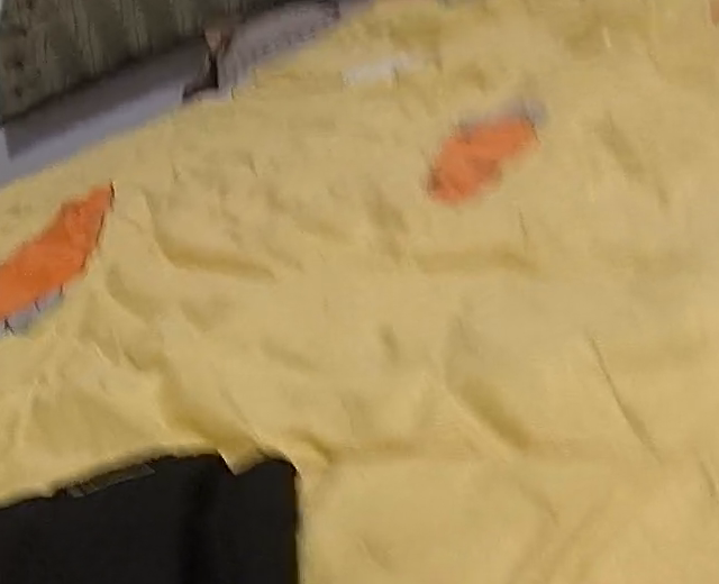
**Question:** depth from camera for point (600,569)
In inches, please. Answer in JSON.
**Answer:** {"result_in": 6.4}

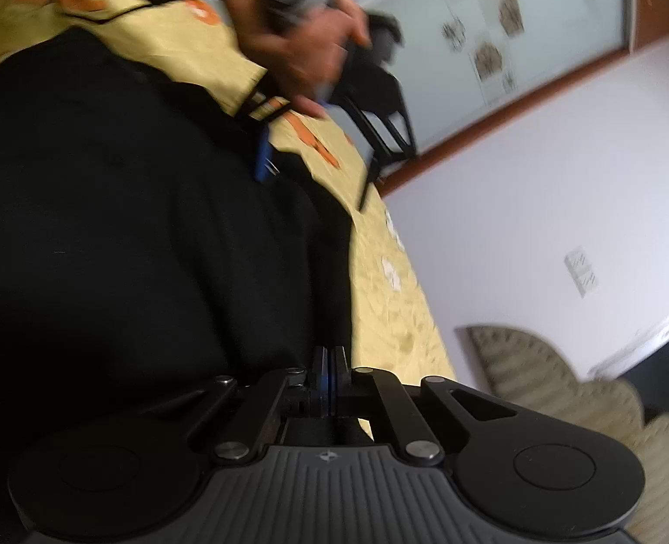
**Question:** depth from camera for point (517,167)
In inches, please. Answer in JSON.
**Answer:** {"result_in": 48.9}

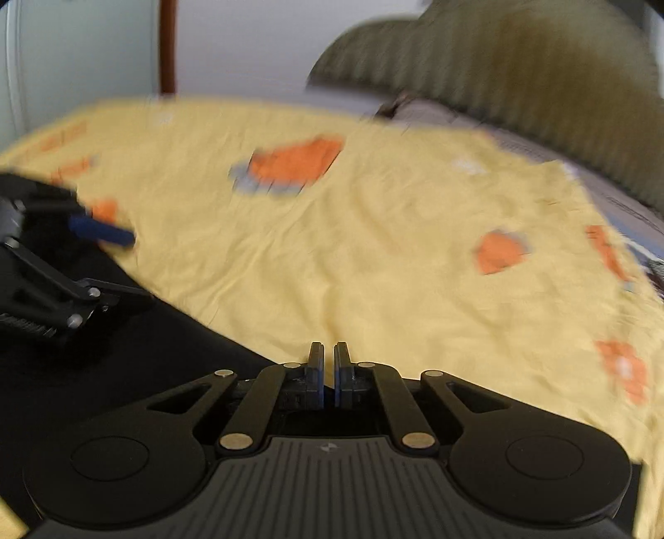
**Question:** depth from camera for point (443,418)
In inches, please. Answer in JSON.
**Answer:** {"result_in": 2.7}

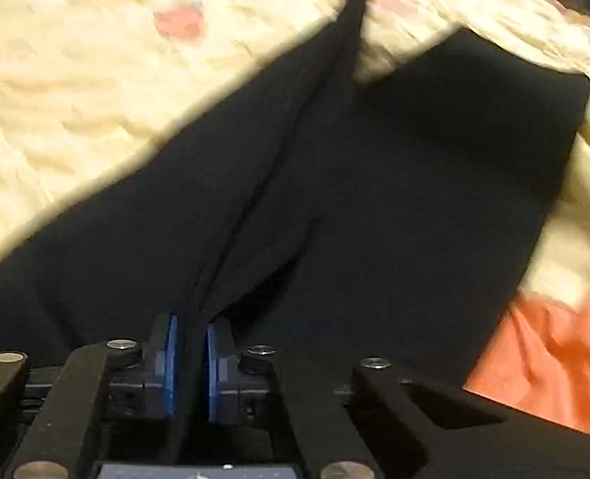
**Question:** depth from camera for point (223,418)
In inches, please. Answer in JSON.
**Answer:** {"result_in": 3.9}

